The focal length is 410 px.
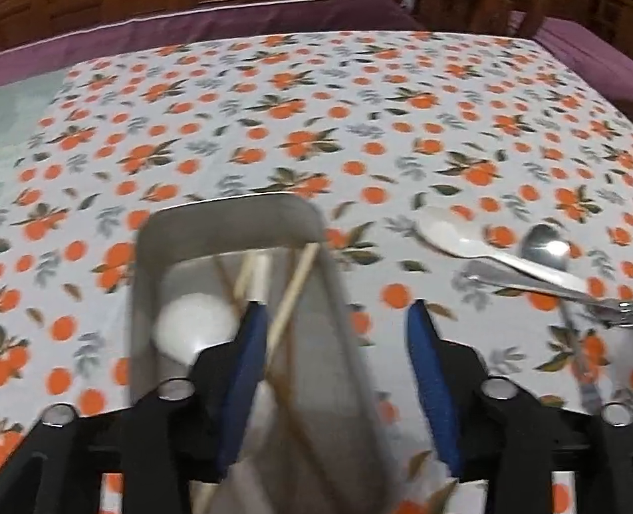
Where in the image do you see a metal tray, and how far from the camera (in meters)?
(233, 216), 0.276 meters

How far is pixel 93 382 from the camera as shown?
0.771 ft

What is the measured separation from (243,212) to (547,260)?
0.769ft

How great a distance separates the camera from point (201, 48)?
549mm

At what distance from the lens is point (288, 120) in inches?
16.55

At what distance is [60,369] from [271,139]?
0.948 ft

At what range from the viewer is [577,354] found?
24.9 cm

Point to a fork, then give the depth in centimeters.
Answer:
(523, 282), 28.8 centimeters

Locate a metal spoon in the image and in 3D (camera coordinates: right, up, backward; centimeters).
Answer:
(542, 253), at (17.7, -0.1, -28.7)

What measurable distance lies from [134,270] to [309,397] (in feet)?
0.42

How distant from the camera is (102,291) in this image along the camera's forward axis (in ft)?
0.92

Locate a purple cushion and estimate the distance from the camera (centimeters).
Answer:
[207, 30], 87.2 centimeters

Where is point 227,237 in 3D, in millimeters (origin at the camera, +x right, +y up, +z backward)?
(-64, 14, -290)

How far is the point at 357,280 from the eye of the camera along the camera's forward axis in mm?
294

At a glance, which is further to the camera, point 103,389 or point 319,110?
point 319,110

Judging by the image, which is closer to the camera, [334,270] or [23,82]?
[334,270]

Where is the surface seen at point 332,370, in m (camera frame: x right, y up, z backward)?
(0.010, -0.071, -0.248)

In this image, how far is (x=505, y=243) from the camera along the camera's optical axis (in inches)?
12.45

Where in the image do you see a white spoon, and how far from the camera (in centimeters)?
[197,326], 23.7 centimeters

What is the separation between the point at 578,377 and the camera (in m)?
0.24

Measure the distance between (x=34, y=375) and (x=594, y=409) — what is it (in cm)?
38.7

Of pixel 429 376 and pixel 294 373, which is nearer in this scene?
pixel 429 376
